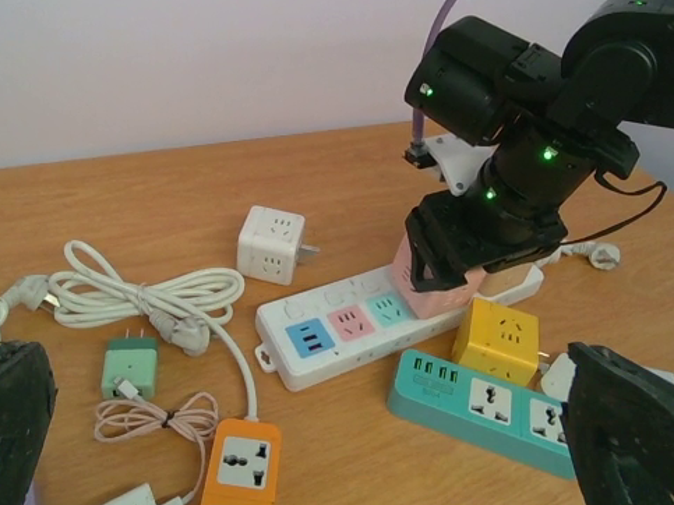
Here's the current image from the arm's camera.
- is the robot's hand on the left or right of the white power strip at pixel [320, 332] in this shot?
= left
- Compared to the teal power strip at pixel [475, 408], which way vertically is the white power strip at pixel [320, 332] in the image, down or up?
= up
- Which is it in the photo: is the teal power strip at pixel [475, 408] to the left or to the right of the white power strip at pixel [320, 332]?
= right
